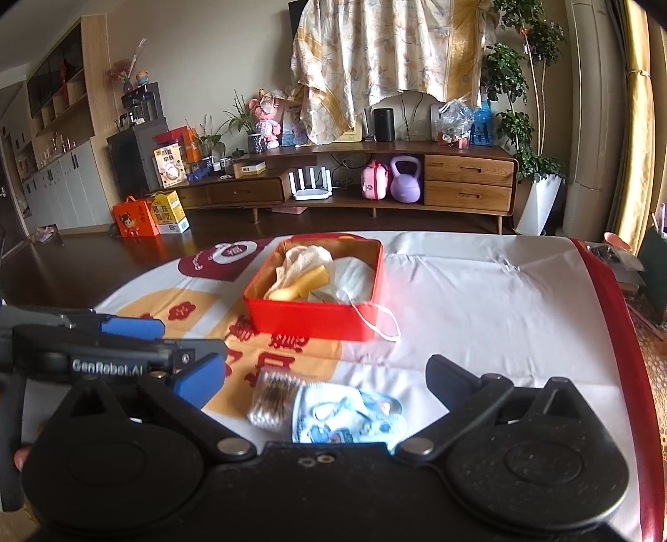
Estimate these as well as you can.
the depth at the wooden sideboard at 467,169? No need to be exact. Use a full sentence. Along the camera's viewing axis, the wooden sideboard at 467,169 is 1.4 m out.
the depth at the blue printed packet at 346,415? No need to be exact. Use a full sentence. Along the camera's viewing axis, the blue printed packet at 346,415 is 0.3 m out.
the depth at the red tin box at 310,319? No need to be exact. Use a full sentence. Along the camera's viewing axis, the red tin box at 310,319 is 0.4 m out.
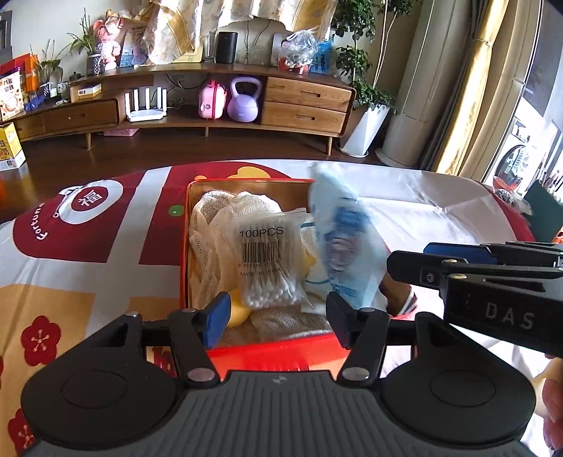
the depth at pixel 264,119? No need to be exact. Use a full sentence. Along the camera's viewing axis, pixel 264,119 is 1.4 m out.
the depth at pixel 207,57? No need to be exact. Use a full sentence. Along the camera's viewing axis, pixel 207,57 is 1.3 m out.
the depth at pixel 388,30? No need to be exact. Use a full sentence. Along the camera's viewing axis, pixel 388,30 is 1.2 m out.
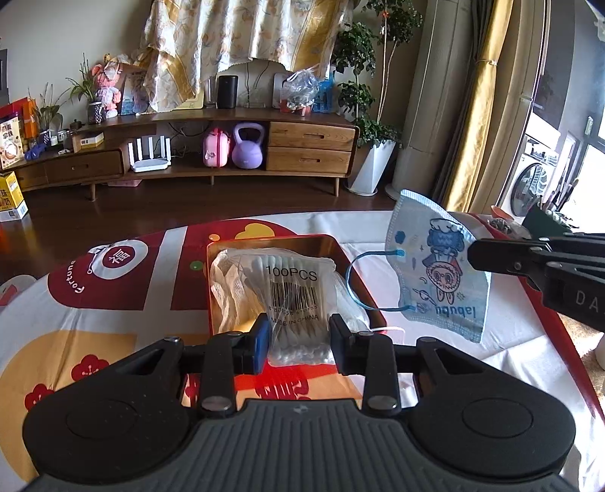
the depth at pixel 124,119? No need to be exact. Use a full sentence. Along the camera's viewing axis, pixel 124,119 is 1.3 m out.
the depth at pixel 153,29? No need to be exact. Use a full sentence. Along the camera's viewing axis, pixel 153,29 is 1.0 m out.
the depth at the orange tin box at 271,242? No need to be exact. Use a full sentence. Along the camera's viewing axis, the orange tin box at 271,242 is 0.4 m out.
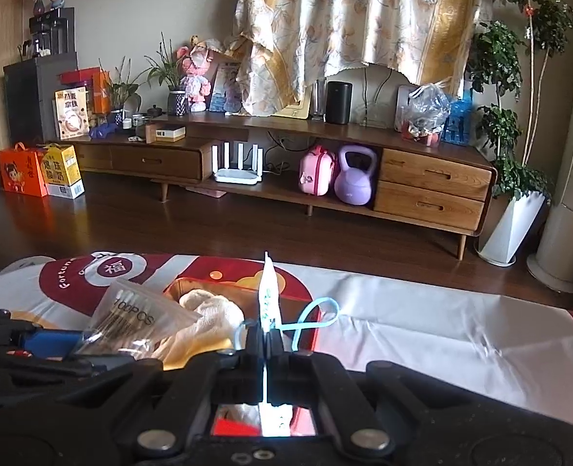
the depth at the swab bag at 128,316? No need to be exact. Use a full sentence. Along the camera's viewing axis, the swab bag at 128,316 is 0.2 m out.
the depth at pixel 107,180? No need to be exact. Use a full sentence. Along the camera's viewing axis, pixel 107,180 is 2.1 m out.
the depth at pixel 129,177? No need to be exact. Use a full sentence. Along the camera's viewing axis, pixel 129,177 is 2.1 m out.
